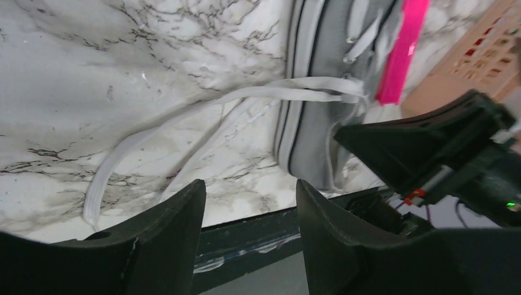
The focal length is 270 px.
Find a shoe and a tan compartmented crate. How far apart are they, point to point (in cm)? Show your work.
Shoe: at (344, 31), depth ~ 18.9 cm
Tan compartmented crate: at (478, 66), depth ~ 38.1 cm
Gap in the image plane ~ 25.6 cm
Depth gap = 38.1 - 18.9 = 19.2 cm
Total distance = sqrt(gap in the image plane**2 + depth gap**2) = sqrt(25.6**2 + 19.2**2) = 32.0 cm
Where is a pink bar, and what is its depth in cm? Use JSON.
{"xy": [402, 51], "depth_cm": 29.9}
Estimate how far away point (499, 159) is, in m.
0.199
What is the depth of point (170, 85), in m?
0.180
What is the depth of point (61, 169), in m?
0.169
